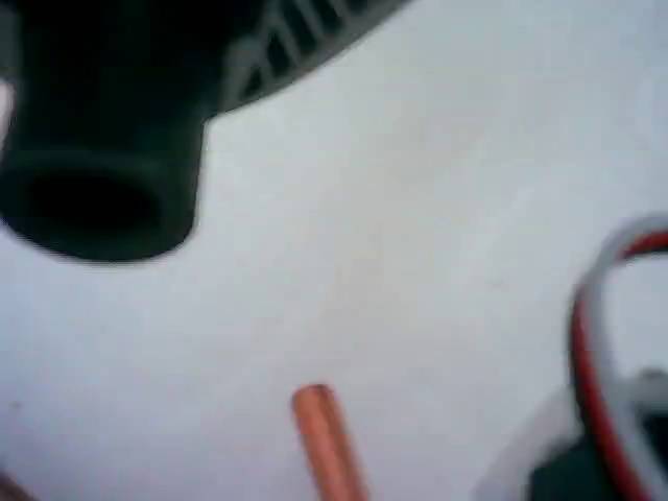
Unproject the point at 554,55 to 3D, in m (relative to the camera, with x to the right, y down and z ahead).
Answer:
(0.100, -0.093, 0.226)

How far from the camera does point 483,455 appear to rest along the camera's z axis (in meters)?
0.272

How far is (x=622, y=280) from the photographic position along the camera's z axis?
24.9 cm

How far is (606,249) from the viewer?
247 mm

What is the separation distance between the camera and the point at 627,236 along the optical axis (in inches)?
9.65

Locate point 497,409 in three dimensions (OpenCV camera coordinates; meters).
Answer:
(0.086, 0.090, 0.268)

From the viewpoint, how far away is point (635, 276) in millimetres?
248

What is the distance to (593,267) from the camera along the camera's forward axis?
0.819 ft

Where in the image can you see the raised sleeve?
[99, 157]

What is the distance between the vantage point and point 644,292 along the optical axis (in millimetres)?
250

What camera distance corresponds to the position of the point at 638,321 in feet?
0.832
